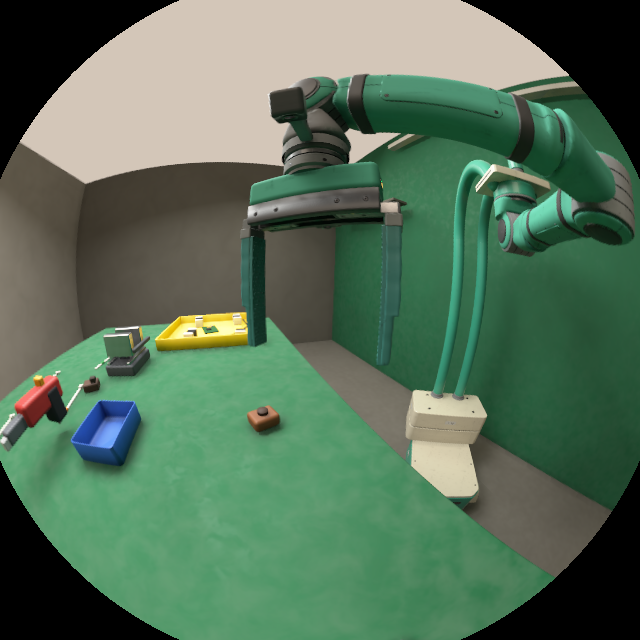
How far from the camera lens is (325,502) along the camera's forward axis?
0.741 feet

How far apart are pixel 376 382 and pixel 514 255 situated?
170.1 cm

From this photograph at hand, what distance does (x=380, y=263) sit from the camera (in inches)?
86.03

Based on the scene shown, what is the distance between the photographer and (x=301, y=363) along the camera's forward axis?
0.725 m

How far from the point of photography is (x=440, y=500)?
20.0cm

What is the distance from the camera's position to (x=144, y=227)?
6.315 ft

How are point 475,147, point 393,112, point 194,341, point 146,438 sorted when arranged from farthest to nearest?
point 475,147 → point 194,341 → point 146,438 → point 393,112

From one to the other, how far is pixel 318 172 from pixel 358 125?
0.080 metres

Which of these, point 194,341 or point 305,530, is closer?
point 305,530

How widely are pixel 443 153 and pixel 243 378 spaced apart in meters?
2.119

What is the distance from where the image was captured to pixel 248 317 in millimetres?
218

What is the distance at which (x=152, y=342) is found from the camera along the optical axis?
0.807 m

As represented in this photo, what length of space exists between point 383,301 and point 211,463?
37.3 cm

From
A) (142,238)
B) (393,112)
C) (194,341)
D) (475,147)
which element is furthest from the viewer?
(142,238)

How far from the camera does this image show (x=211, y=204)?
7.392 ft

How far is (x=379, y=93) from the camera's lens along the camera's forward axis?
4.13 inches

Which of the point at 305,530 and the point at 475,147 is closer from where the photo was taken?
the point at 305,530

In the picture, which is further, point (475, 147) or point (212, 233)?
point (212, 233)

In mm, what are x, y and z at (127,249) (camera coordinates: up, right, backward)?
(949, -2592, -1879)

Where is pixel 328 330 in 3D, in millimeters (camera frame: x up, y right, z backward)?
(-168, 136, -3362)

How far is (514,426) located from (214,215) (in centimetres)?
373.3

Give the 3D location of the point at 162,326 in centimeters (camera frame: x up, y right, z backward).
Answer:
(-4.2, -101.3, -109.2)

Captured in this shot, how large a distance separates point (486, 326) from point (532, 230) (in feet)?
3.787
